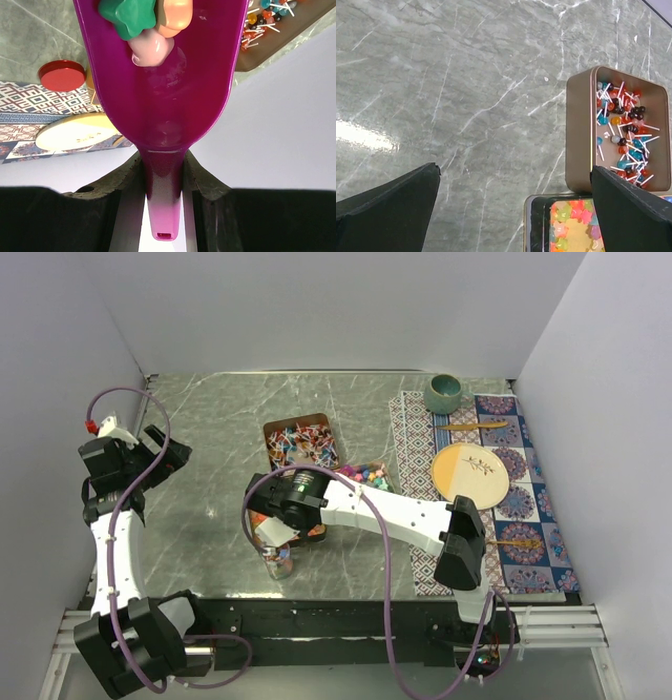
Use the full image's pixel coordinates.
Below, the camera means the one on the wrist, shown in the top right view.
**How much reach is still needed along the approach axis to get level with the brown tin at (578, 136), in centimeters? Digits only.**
17

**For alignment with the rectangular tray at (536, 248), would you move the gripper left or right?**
right

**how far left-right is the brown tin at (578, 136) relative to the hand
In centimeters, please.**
right: 8

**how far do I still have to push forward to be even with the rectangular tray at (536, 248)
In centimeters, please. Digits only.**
3

